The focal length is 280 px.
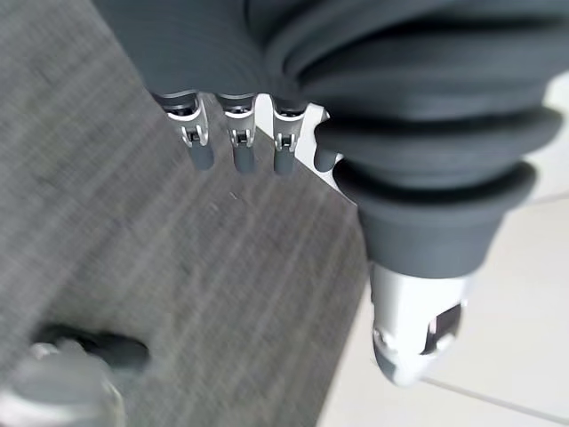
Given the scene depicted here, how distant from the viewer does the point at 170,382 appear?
560mm

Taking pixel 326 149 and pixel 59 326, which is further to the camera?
pixel 59 326

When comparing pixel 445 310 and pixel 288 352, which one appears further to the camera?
pixel 288 352

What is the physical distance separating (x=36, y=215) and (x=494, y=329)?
0.872m

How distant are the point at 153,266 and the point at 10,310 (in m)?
0.233

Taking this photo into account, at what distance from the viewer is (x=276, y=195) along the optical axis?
2.536ft

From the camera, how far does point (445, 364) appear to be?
54.5 cm

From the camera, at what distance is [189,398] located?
0.570 meters

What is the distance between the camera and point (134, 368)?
517 mm

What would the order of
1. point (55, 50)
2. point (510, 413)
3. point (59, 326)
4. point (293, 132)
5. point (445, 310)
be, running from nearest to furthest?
point (445, 310) → point (293, 132) → point (510, 413) → point (59, 326) → point (55, 50)

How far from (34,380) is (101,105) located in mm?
568

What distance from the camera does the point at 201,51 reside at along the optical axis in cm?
7.1

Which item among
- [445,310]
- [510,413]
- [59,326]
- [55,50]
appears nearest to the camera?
[445,310]

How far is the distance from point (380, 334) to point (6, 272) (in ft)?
2.176

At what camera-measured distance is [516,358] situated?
17.96 inches

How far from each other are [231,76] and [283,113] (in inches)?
2.75

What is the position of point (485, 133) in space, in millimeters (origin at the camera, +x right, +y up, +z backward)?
(32, 15, -45)

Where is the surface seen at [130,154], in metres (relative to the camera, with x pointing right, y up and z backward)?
(-0.356, 0.166, -0.619)

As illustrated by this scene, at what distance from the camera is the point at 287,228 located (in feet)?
2.514

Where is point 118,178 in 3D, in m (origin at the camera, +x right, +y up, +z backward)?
(-0.369, 0.109, -0.597)

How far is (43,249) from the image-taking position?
1.683 ft

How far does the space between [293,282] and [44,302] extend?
50.9 cm

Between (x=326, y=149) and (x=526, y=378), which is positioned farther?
(x=526, y=378)
